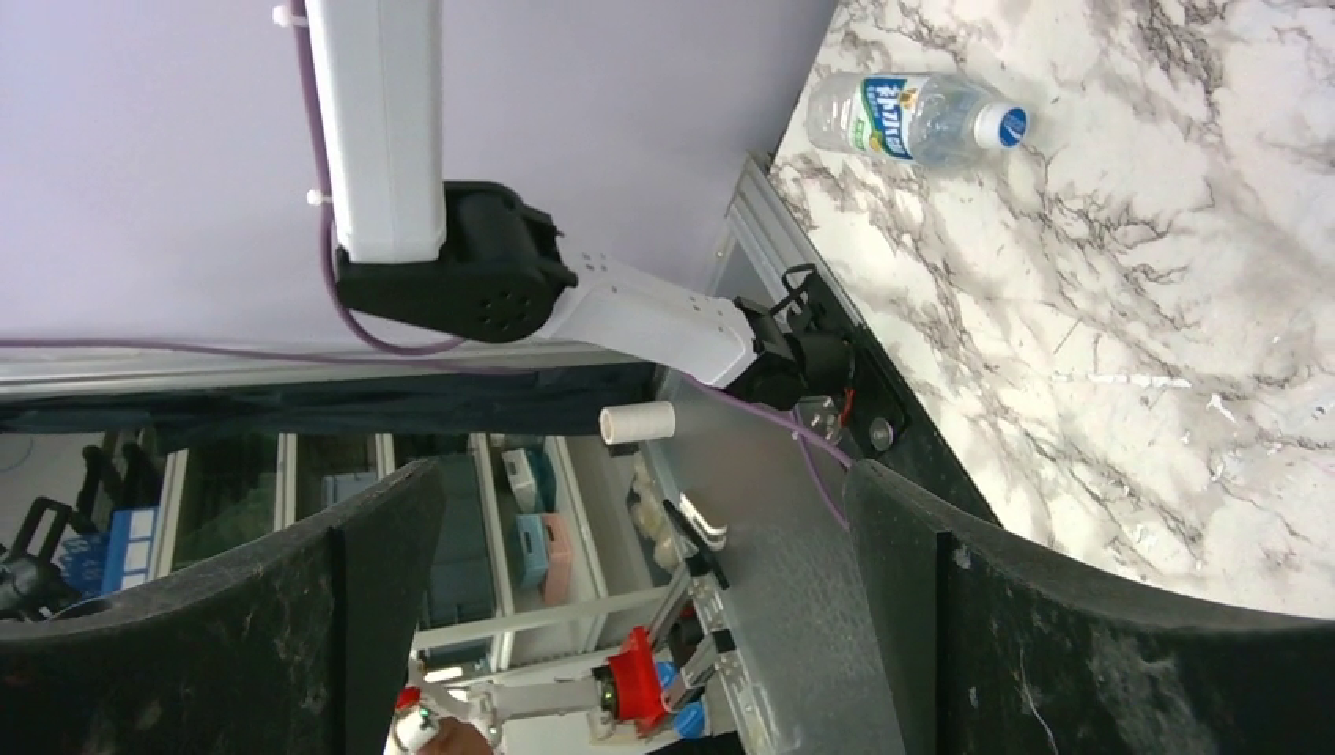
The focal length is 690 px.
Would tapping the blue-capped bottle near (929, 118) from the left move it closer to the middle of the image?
no
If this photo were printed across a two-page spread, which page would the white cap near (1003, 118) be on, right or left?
right
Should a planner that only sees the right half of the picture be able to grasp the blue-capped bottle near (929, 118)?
yes
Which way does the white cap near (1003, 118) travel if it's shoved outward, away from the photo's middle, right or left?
right
